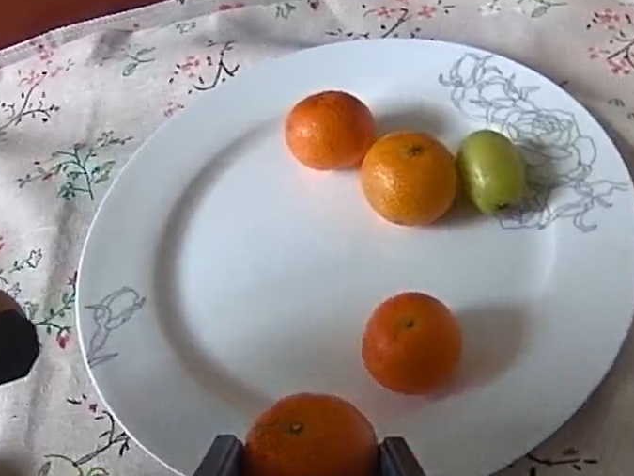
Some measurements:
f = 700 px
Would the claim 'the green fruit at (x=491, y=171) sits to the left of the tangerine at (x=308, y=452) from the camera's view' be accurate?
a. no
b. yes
a
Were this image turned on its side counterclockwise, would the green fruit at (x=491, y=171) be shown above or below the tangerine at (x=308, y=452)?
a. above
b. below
a
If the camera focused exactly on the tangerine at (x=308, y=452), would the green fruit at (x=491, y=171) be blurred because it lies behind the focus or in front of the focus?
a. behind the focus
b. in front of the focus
a
